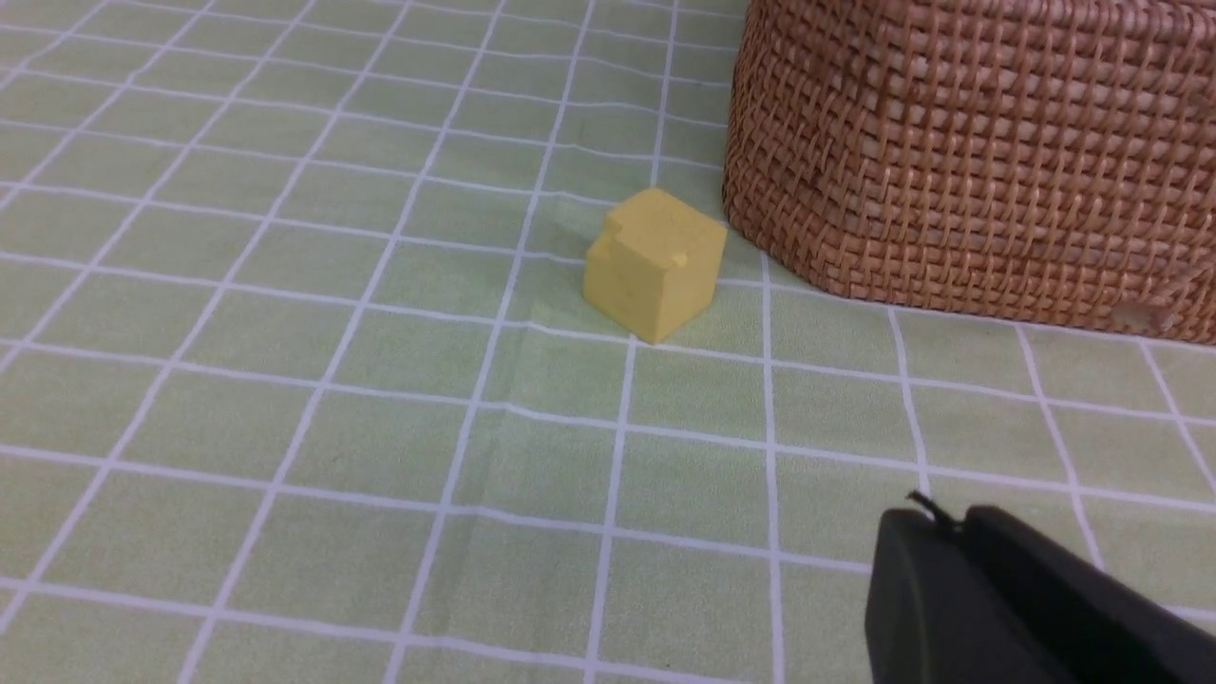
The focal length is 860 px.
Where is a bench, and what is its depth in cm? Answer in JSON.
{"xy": [381, 427], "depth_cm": 26.9}
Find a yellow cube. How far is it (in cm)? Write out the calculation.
Position in the image: (653, 263)
Edges: (620, 325), (688, 205)
Span in pixels = sqrt((688 - 620)^2 + (325 - 205)^2) = 138 px
Physical span: about 4.9 cm
Distance = focal length * physical span / span in pixels = 860 * 4.9 / 138 = 30.5 cm
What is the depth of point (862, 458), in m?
0.278
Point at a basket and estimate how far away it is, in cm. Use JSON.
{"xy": [978, 152], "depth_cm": 28.3}
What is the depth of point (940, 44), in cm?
26.1
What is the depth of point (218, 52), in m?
0.419
